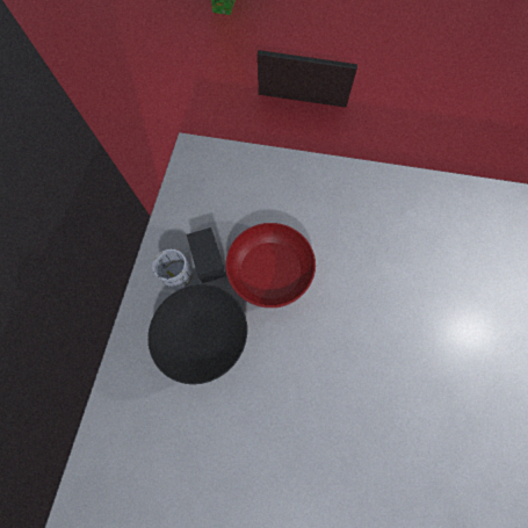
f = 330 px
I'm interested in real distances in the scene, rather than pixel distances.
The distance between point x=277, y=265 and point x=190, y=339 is 8.4 inches.
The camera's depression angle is 70°.
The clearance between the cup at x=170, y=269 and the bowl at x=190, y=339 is 0.6 inches.
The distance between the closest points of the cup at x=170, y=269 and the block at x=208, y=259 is 0.5 inches.
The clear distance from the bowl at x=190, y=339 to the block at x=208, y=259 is 0.6 inches.
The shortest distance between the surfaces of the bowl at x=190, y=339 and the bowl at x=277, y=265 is 0.3 inches.
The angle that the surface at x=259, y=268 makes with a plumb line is 90°.
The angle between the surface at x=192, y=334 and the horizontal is 0°.
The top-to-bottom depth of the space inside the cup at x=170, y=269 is 2.3 inches.
